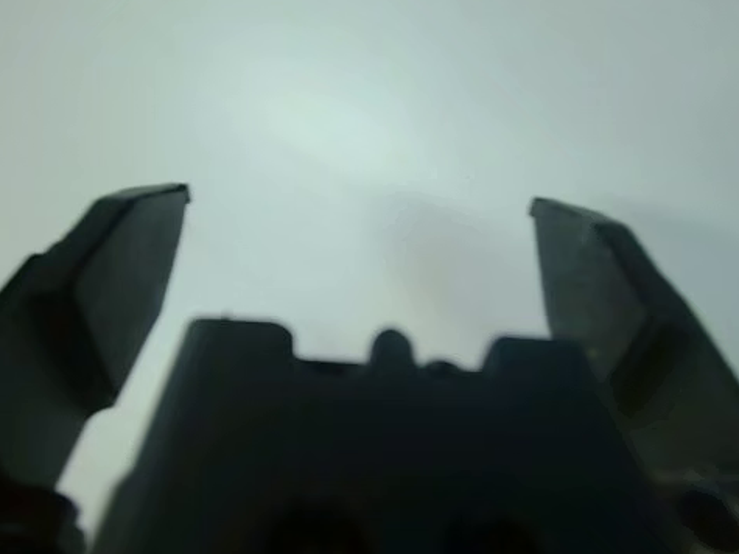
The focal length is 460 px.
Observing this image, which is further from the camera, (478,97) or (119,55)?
(119,55)

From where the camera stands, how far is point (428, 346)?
168 millimetres

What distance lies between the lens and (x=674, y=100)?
15.3 centimetres

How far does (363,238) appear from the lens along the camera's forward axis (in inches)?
6.96

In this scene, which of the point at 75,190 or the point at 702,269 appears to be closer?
the point at 702,269

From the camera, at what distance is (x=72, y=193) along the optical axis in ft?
0.699

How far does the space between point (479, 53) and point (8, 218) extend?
0.768 ft

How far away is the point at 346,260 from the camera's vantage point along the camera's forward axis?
0.178 meters

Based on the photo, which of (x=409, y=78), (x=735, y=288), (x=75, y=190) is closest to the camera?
(x=735, y=288)

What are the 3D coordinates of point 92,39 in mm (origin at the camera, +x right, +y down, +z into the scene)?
(-136, -116, 214)

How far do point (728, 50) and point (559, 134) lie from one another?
0.060 m

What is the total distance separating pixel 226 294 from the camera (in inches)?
7.47

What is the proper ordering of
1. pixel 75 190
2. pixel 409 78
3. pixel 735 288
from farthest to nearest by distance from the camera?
1. pixel 75 190
2. pixel 409 78
3. pixel 735 288

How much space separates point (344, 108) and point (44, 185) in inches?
6.09

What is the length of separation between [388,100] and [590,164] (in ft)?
0.256

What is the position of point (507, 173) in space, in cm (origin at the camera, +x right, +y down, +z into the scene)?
(5.0, -3.8, 16.5)

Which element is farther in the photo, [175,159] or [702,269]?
[175,159]

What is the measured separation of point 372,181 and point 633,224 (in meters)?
0.092

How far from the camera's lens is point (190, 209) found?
19.7cm

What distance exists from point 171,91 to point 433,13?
120 millimetres

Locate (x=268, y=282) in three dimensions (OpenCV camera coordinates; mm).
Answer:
(-41, 2, 186)

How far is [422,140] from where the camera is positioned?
0.173 metres

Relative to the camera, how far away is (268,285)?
7.30 inches
